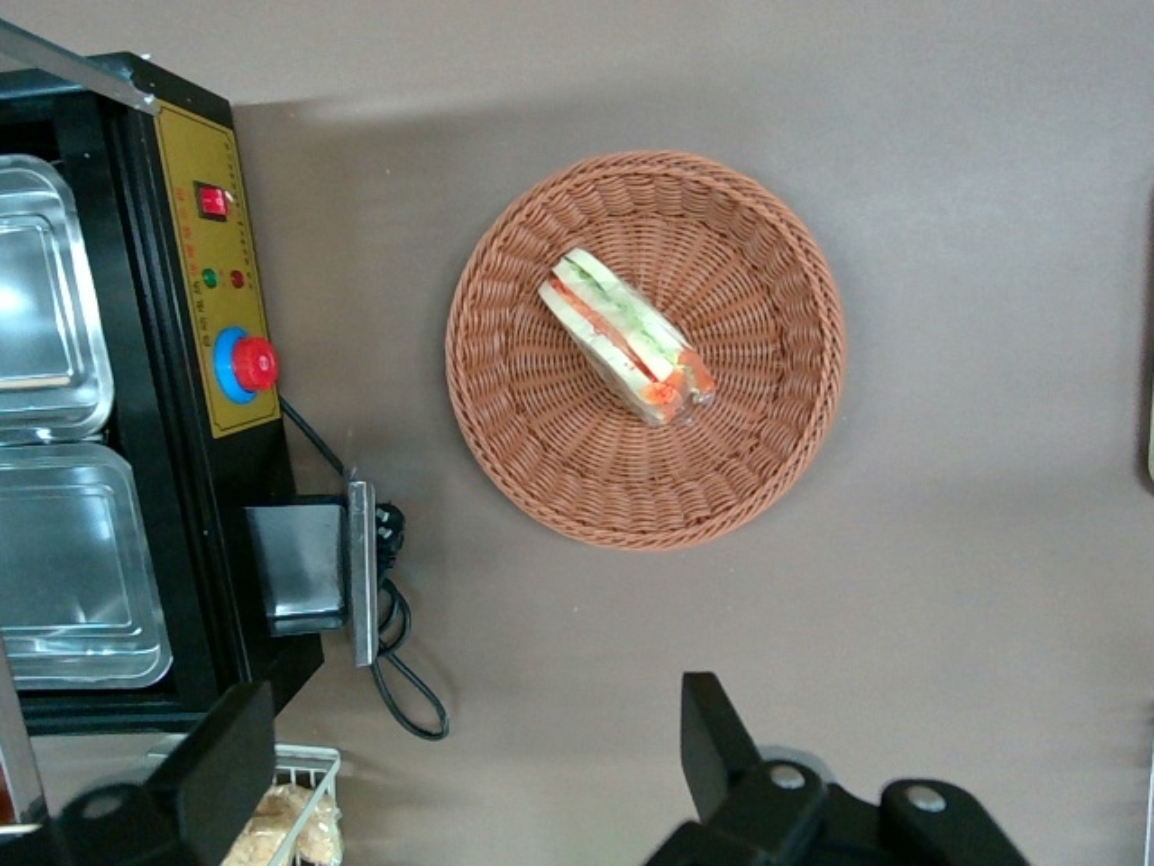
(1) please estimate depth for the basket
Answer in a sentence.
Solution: Relative to the camera, the basket sits at a depth of 577 mm.
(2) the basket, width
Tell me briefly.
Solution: The true width of the basket is 293 mm.
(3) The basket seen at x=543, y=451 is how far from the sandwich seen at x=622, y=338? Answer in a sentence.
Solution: The 3D distance between the sandwich and the basket comes to 147 mm.
